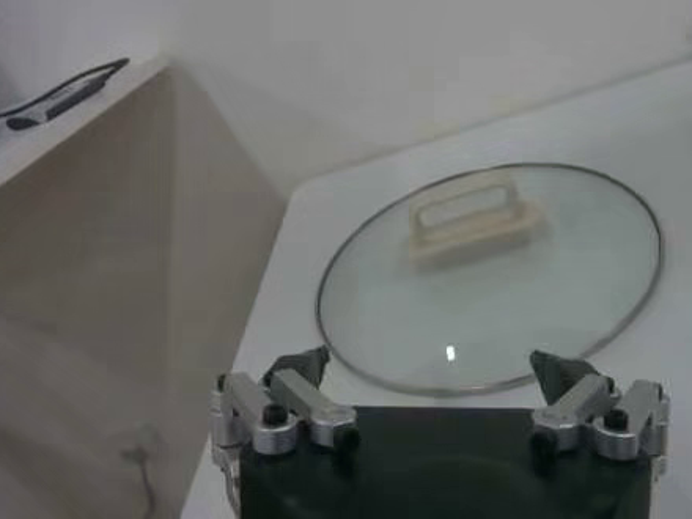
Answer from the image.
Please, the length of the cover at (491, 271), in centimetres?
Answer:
26.9
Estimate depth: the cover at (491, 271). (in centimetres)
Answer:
40.4
